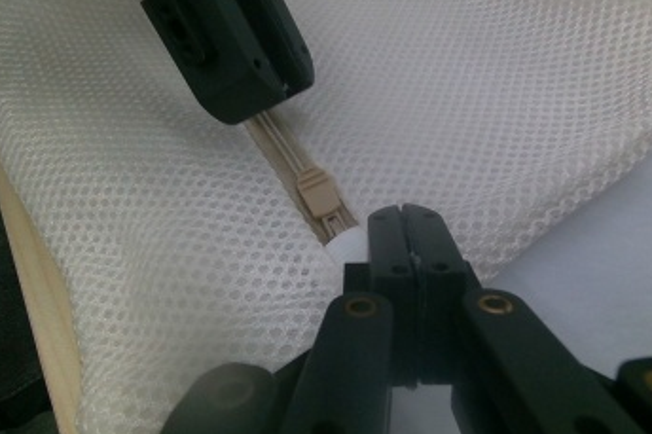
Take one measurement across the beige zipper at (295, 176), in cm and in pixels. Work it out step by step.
Physical size ≈ 1.1 cm
Edge pixels: (284, 184), (313, 165)
Size in pixels = √((313 − 284)² + (184 − 165)²) = 35 px
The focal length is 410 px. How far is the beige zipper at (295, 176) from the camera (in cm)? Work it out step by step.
Depth = focal length × physical size ÷ size in pixels = 410 × 1.1 ÷ 35 = 12.9 cm
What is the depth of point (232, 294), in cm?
9.5
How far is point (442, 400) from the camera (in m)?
0.097
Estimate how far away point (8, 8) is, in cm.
17.8
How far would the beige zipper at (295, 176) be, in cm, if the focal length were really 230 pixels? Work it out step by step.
Depth = focal length × physical size ÷ size in pixels = 230 × 1.1 ÷ 35 = 7.2 cm
